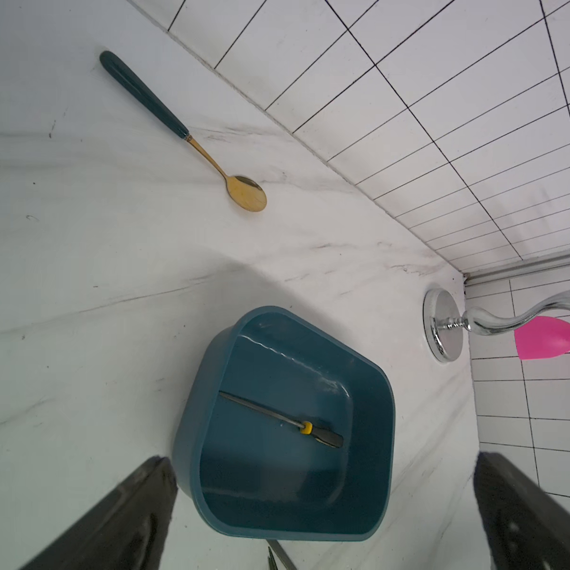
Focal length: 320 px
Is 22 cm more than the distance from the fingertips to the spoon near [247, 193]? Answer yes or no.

no

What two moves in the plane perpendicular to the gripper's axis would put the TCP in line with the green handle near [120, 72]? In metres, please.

left by 0.176 m, up by 0.119 m

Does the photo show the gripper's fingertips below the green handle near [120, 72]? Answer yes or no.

yes

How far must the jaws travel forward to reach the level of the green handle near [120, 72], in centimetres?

27.8 cm

